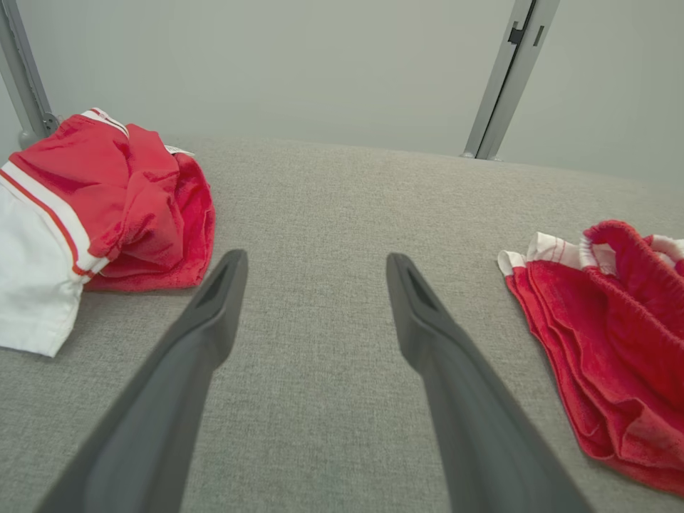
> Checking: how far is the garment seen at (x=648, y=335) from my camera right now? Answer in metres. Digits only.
0.19
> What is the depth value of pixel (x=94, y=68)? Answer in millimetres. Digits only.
659
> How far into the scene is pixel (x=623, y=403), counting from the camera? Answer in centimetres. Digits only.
17
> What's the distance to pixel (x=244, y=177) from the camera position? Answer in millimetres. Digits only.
333
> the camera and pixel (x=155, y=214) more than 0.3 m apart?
nope
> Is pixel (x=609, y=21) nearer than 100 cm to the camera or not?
yep
